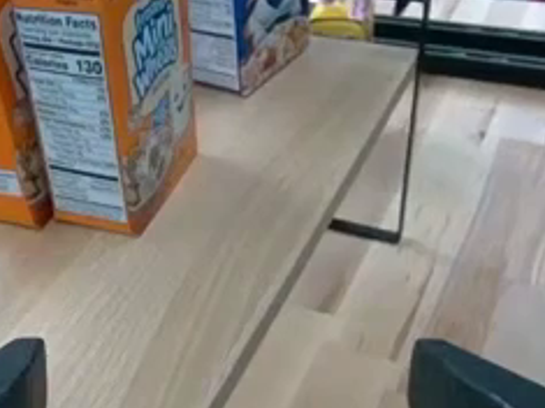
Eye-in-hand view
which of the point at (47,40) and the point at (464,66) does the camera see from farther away point at (464,66)
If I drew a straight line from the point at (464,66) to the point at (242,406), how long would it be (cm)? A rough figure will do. 43
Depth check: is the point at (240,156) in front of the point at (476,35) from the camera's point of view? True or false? True
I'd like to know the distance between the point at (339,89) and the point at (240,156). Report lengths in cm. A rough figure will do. 8
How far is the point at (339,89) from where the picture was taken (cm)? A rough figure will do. 43
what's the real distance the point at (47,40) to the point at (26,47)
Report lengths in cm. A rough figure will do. 1
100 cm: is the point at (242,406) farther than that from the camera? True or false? False
